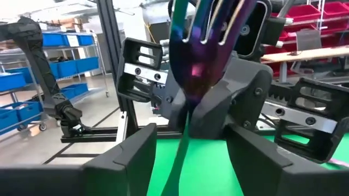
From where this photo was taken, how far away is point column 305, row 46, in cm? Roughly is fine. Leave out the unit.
295
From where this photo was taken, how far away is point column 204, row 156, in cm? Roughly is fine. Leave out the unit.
45
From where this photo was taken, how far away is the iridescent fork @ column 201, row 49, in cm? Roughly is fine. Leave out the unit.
8
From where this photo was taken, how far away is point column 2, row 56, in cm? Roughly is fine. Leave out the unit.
278
